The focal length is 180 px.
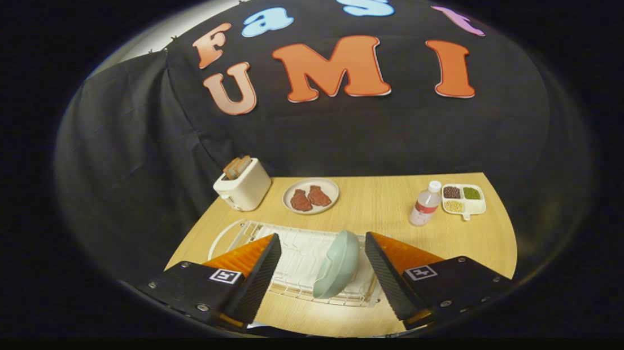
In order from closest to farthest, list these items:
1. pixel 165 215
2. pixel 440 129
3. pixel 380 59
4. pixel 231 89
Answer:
pixel 380 59
pixel 440 129
pixel 231 89
pixel 165 215

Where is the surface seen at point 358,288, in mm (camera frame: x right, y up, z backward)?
(107, -307, -348)

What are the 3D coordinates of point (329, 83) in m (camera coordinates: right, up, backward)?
(0.054, 0.334, -0.521)

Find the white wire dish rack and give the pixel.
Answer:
(299, 256)

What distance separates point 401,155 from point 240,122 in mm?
677

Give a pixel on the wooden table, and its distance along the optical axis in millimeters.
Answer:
(378,211), 535 millimeters

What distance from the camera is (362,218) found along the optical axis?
52.6 centimetres

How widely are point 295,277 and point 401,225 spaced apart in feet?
1.103

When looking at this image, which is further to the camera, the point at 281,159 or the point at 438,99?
the point at 281,159

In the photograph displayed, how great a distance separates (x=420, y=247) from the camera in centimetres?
39.3

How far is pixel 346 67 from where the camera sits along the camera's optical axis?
1.531 feet

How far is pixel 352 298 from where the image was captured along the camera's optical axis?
1.080 ft

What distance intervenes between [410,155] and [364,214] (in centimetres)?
30.5

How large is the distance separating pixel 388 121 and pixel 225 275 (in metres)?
0.622

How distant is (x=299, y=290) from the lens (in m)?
0.377

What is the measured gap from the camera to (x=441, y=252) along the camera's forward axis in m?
0.356

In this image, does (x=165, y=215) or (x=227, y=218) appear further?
(x=165, y=215)

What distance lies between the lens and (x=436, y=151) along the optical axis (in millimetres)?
558

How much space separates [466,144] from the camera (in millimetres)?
487
